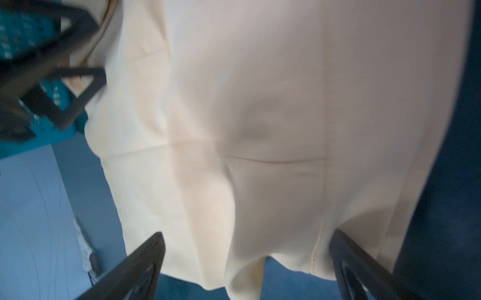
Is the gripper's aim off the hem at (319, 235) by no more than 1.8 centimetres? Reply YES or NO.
NO
